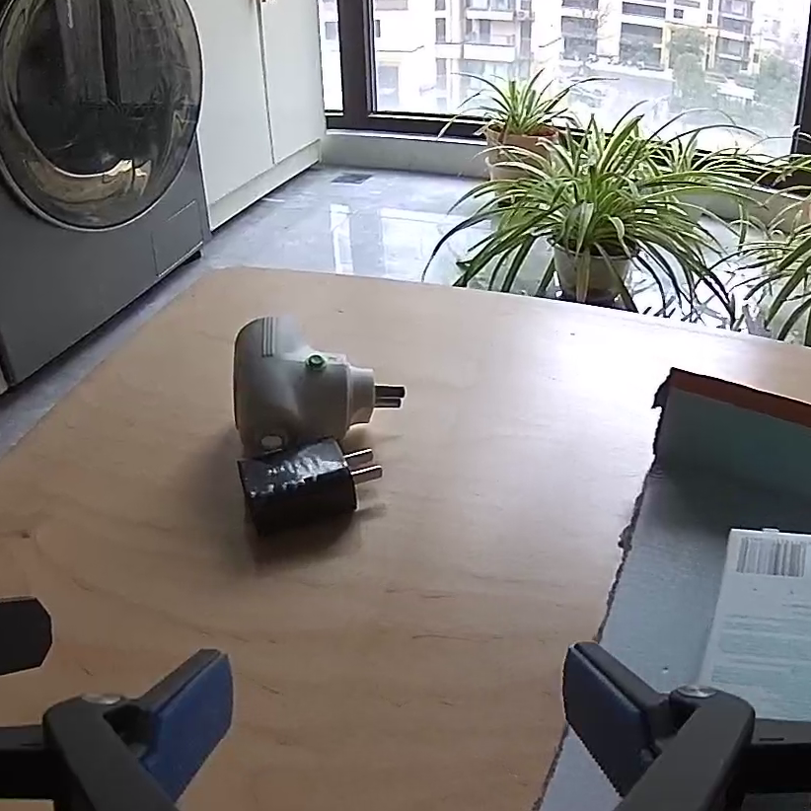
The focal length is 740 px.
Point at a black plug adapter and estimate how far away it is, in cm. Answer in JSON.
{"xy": [307, 483], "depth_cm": 30.2}
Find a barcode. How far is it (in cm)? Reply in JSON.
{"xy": [763, 555], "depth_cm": 23.9}
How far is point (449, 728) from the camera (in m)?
0.23
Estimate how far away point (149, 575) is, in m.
0.29
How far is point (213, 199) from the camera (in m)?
1.44
